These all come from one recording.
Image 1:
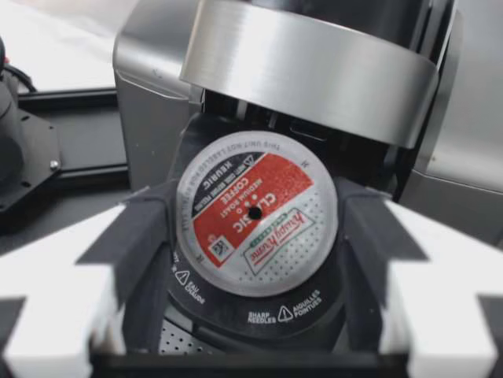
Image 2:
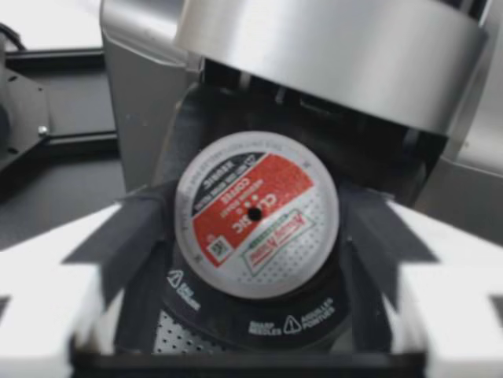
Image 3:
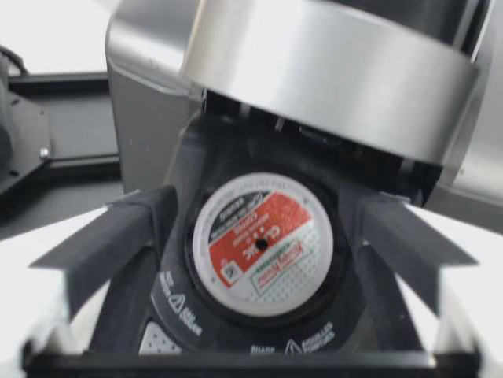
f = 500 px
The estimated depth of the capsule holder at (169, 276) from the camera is 182 mm.
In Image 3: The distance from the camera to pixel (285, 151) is 183 mm.
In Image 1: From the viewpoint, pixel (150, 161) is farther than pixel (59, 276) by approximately 252 mm.
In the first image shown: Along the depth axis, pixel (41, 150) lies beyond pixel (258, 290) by 482 mm.
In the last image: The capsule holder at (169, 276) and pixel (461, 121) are 113 mm apart.
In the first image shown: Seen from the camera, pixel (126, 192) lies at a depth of 608 mm.
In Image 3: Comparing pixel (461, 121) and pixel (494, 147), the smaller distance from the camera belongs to pixel (461, 121).
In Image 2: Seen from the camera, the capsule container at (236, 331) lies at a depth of 178 mm.
